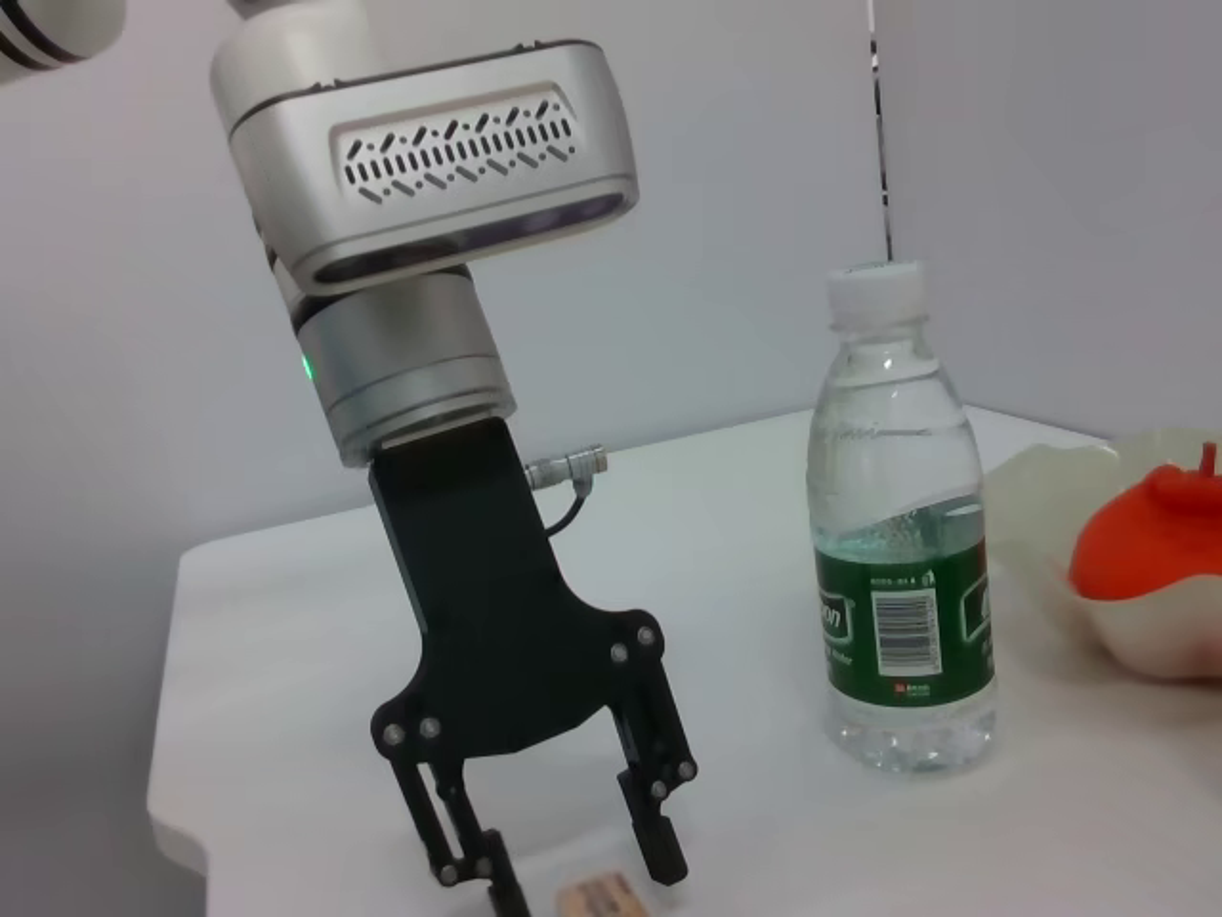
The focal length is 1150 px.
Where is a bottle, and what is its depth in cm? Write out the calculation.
Location: (892, 463)
Opposite edges: (881, 263), (913, 770)
Span in the image = √((913 - 881)² + (770 - 263)²) = 508 px
True span ≈ 17.7 cm
Distance = focal length × true span / span in the image = 1150 × 17.7 / 508 = 40.1 cm
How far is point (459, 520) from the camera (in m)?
0.320
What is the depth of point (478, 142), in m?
0.273
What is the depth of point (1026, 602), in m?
0.543
